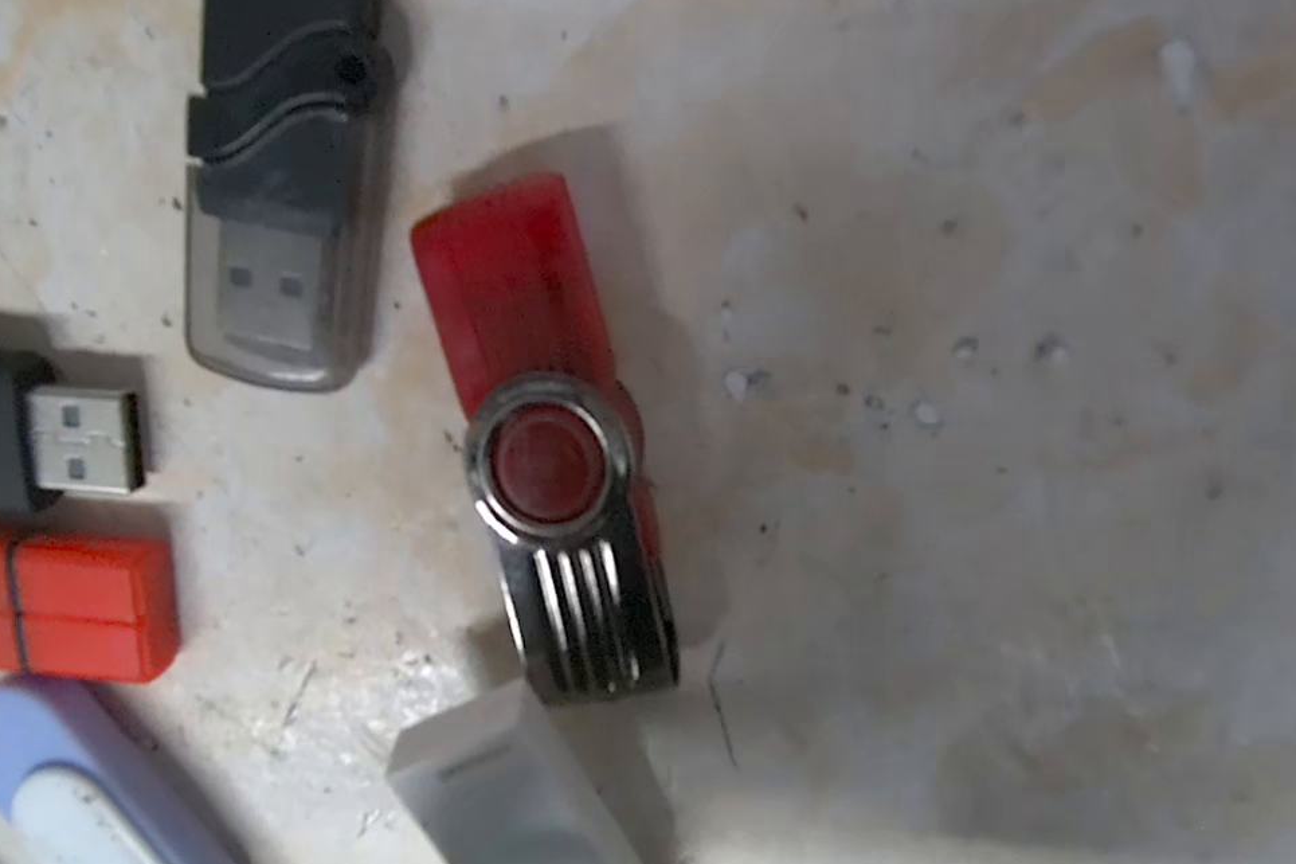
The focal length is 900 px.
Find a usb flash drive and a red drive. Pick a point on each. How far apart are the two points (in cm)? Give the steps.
Usb flash drive: at (294, 62), depth: about 9.4 cm
Red drive: at (500, 253), depth: about 9.5 cm
Offset across the image: about 2.8 cm
Depth offset = 9.5 - 9.4 = 0.1 cm
Straight-line distance = sqrt(offset across the image^2 + depth offset^2) = sqrt(2.8^2 + 0.1^2) = 2.8 cm
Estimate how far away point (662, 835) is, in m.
0.118
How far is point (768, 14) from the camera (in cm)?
9.4
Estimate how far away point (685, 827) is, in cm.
11.7
